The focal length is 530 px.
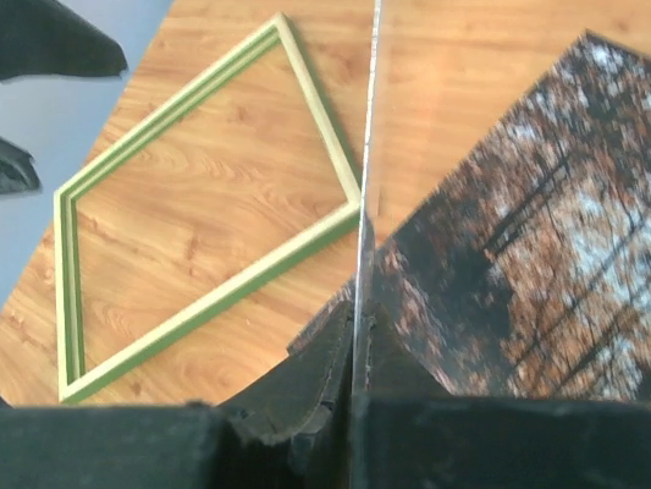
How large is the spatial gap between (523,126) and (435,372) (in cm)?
21.9

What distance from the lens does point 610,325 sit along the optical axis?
1.079 ft

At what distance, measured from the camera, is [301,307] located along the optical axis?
1.709 ft

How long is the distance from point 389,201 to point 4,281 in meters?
0.676

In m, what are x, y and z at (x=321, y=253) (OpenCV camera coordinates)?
(-0.002, 0.009, 0.531)

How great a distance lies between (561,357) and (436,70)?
0.326m

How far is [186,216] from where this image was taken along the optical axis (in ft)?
2.186

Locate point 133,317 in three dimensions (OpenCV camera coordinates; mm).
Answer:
(-228, 87, 651)

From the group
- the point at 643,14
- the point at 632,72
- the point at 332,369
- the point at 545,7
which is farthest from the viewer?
the point at 545,7

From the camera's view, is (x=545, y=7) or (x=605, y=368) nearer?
(x=605, y=368)

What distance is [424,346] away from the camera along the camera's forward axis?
417 millimetres

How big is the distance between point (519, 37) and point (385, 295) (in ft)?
0.933

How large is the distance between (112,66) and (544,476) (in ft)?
0.835

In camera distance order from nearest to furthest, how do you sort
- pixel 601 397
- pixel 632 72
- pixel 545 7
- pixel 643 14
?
pixel 601 397 → pixel 632 72 → pixel 643 14 → pixel 545 7

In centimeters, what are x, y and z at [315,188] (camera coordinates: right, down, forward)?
(-0.9, -5.9, 56.7)

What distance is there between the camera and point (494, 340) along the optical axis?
380 millimetres

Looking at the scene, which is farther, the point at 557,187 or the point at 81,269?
the point at 81,269

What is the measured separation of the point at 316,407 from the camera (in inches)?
2.99

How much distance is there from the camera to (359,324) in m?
0.121

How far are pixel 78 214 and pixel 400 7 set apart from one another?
537 millimetres

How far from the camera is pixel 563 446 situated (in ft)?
0.101

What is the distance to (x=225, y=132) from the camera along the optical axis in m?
0.686

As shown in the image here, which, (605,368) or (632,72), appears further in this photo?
(632,72)
